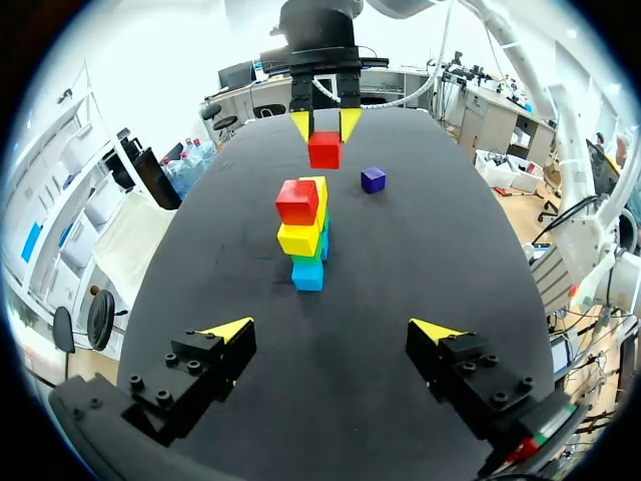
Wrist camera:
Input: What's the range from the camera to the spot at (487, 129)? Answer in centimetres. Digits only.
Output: 126.1
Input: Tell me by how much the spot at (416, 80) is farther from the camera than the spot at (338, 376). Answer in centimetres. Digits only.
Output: 178.4
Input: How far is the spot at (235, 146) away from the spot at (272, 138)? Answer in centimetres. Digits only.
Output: 12.4
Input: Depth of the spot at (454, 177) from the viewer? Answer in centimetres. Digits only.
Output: 36.1
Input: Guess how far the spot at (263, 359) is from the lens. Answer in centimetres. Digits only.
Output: 20.3
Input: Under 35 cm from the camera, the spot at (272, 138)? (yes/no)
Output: no
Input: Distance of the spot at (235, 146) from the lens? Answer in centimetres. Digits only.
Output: 54.7
